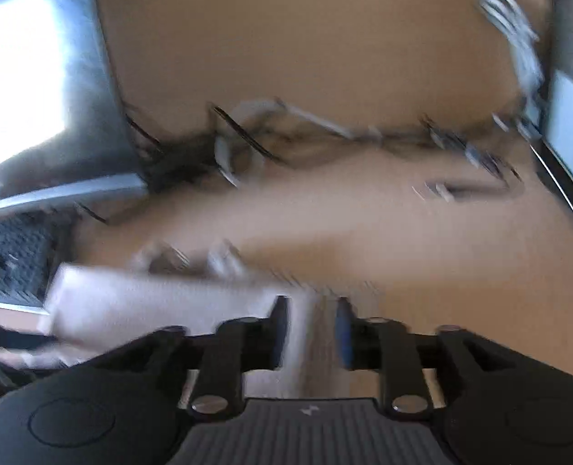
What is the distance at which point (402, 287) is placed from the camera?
0.841 feet

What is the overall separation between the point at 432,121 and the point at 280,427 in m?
0.40

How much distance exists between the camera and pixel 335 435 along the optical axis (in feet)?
0.16

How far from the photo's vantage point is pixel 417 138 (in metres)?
0.37

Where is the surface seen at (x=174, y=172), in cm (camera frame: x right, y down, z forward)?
(-14.4, -7.7, 41.5)

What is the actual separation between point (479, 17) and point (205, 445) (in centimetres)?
42.5

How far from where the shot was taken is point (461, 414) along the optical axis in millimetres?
48

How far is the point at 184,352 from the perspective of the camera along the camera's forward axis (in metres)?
0.08

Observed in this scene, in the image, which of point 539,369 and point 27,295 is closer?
point 539,369

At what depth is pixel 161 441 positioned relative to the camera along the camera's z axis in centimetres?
4.5

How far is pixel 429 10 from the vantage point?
0.29 meters

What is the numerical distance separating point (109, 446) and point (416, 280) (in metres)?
0.25

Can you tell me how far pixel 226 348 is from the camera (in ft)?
0.27

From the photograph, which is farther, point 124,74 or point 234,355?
point 124,74

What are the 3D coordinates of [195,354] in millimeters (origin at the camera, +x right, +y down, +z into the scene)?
(-25, 33, 85)

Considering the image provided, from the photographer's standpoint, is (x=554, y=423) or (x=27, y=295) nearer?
(x=554, y=423)

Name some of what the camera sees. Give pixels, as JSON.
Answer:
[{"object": "garment", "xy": [156, 308]}]

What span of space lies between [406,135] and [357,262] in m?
0.19
